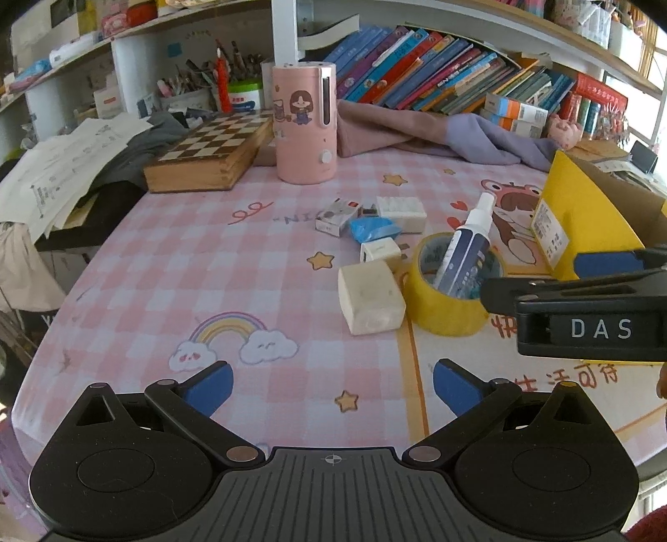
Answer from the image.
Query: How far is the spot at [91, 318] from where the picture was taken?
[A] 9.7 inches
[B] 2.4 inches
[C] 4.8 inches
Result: [A]
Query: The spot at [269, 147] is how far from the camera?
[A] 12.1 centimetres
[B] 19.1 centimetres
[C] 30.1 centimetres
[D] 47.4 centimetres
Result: [D]
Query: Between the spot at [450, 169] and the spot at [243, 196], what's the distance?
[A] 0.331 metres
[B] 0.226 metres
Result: [A]
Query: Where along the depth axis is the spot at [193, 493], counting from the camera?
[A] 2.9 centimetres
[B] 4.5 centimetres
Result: [B]
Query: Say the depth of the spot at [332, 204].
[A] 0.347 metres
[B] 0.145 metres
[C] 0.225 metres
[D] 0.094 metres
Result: [A]
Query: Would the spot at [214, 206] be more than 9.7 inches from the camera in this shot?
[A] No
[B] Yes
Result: [B]
